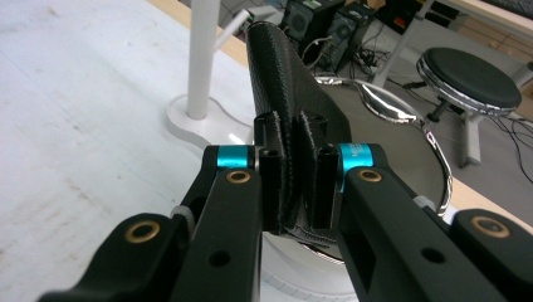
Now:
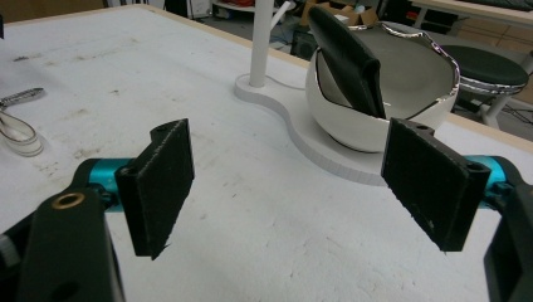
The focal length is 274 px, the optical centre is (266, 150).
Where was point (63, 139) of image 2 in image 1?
out of view
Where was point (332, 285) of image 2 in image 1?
out of view
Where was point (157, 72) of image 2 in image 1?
[68, 73]
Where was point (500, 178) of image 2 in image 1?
on the gripper
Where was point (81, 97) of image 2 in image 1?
out of view
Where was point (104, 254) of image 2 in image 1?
on the gripper
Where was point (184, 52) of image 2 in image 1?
[118, 41]
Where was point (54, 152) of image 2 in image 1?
out of view
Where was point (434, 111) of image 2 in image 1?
hidden
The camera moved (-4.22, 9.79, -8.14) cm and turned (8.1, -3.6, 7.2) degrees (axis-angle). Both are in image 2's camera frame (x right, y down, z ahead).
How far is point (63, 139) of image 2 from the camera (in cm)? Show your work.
Match in image 1: out of view, so can't triangulate
Depth: about 26.6 cm
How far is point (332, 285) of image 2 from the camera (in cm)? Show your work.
Match in image 1: out of view, so can't triangulate
Depth: about 18.5 cm
